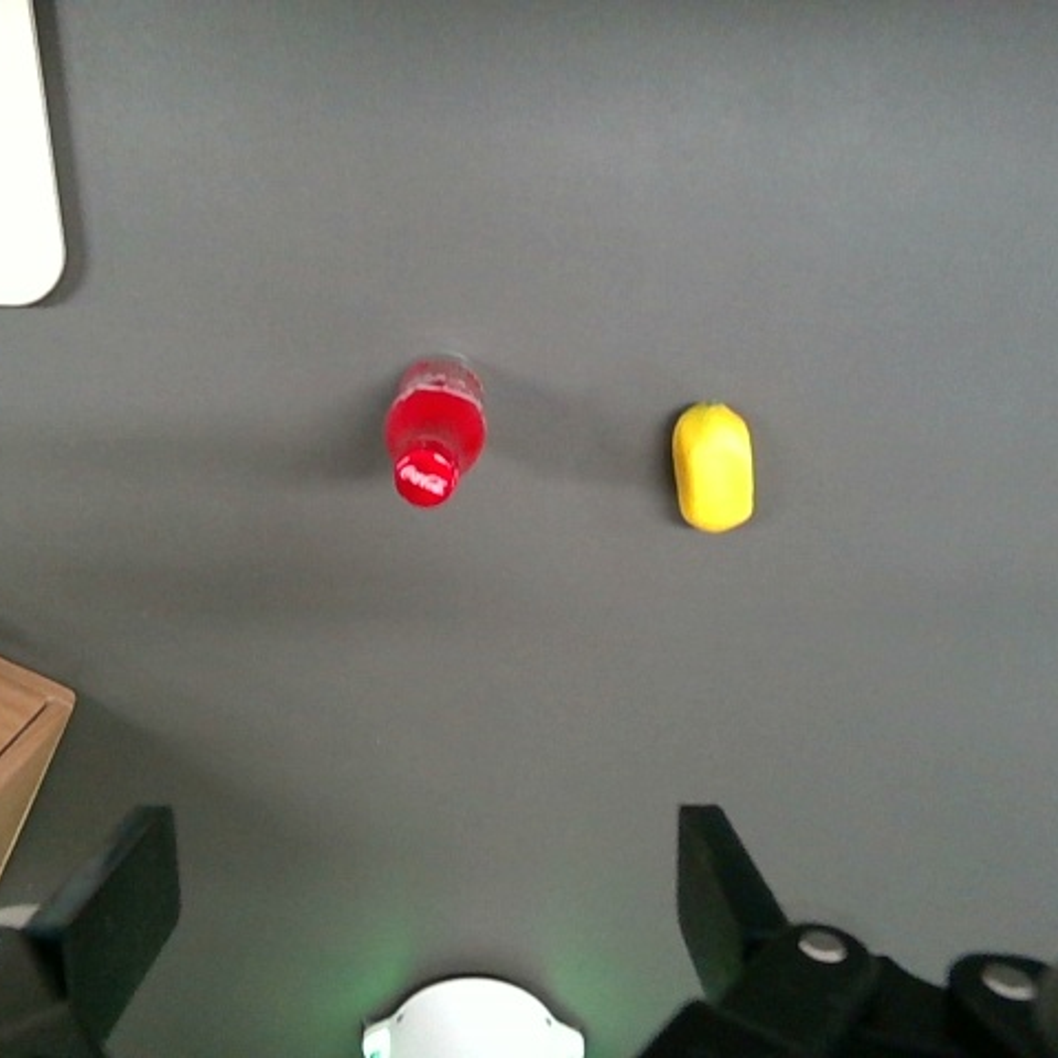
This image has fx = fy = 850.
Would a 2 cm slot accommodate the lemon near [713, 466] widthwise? no
